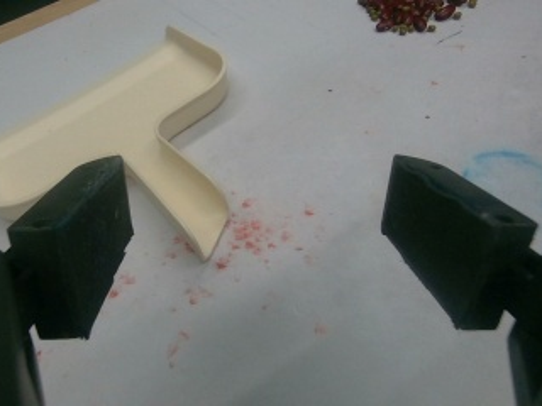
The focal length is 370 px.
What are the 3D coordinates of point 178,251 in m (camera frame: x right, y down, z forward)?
(-0.046, 0.024, 0.177)

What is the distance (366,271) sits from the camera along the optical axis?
0.542ft

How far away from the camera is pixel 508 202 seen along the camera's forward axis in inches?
7.14

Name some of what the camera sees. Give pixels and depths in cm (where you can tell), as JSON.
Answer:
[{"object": "dustpan", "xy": [109, 127], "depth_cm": 23.6}, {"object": "blue chalk-like ring", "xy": [519, 181]}]

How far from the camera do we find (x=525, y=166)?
193 millimetres

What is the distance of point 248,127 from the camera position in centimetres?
22.5

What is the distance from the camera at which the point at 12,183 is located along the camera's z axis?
213mm

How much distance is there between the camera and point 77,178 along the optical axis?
0.087m

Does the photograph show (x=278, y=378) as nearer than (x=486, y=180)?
Yes

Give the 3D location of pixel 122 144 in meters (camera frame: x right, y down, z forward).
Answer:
(-0.094, -0.037, 0.225)

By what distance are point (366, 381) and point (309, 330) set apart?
1.08 inches

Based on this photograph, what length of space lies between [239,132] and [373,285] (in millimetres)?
118

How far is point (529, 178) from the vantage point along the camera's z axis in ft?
0.618

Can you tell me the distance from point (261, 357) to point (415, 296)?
68mm

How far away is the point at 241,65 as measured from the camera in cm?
26.5

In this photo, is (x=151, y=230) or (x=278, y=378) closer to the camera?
(x=278, y=378)

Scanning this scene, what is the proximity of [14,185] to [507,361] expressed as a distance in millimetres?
264

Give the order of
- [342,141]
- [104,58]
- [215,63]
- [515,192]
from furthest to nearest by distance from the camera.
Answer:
[104,58], [215,63], [342,141], [515,192]
